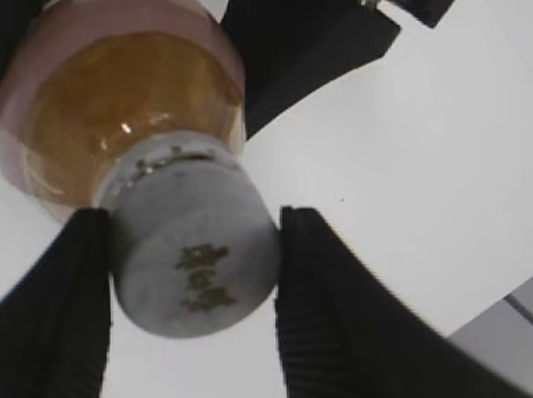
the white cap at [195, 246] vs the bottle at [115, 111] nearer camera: The white cap.
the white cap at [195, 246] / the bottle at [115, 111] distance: 39mm.
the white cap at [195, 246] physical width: 27mm.
